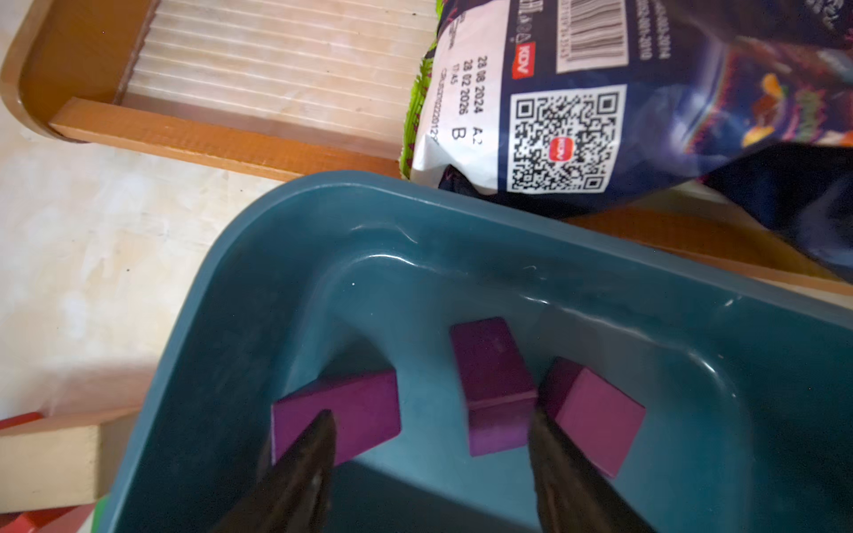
<question>Would lining up on the storage bin at 258,295 mean heading right?</question>
<answer>No</answer>
<question>left/right distance from the fingertips to the wooden shelf rack at 207,138
Report lengths in centimetres.</question>
<answer>Left by 11.5 centimeters</answer>
<question>sideways offset the snack bag at 577,116 vs gripper
Report lengths in centimetres.</question>
<answer>Right by 4.4 centimeters</answer>
<question>What's the along-axis gap between the gripper tips and the wooden shelf rack at 207,138 (centimetres)?</question>
<answer>9.8 centimeters</answer>
